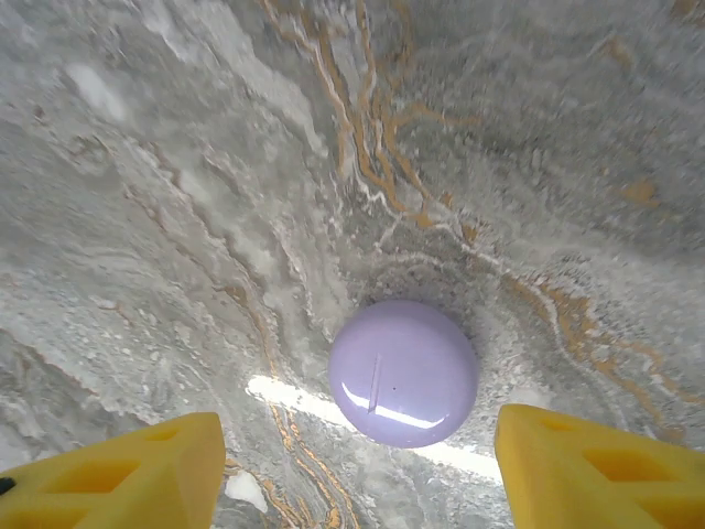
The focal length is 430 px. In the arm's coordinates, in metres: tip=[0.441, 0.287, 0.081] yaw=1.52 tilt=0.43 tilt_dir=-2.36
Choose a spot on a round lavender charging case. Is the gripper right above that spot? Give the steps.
Round lavender charging case: pixel (404, 373)
Going straight down, the gripper lands at: (402, 358)
Error right in the image ≈ 0.001 m
Error up in the image ≈ -0.005 m
Image right, in the arm's axes = (cos(yaw), sin(yaw)) = (cos(1.52), sin(1.52)) = (0.051, 0.999)
Image up, in the arm's axes = (-sin(yaw), cos(yaw)) = (-0.999, 0.051)
Move = error right × image right + error up × image up = 0.001 × (0.051, 0.999) + (-0.005) × (-0.999, 0.051) = (0.005, 0.001) m
Target = tip + move = (0.441, 0.287) + (0.005, 0.001) = (0.446, 0.288) m
Length of the move = √(0.005² + 0.001²) = 0.005 m
Lined up (within 0.02 m)? 0.005 < 0.02, so yes
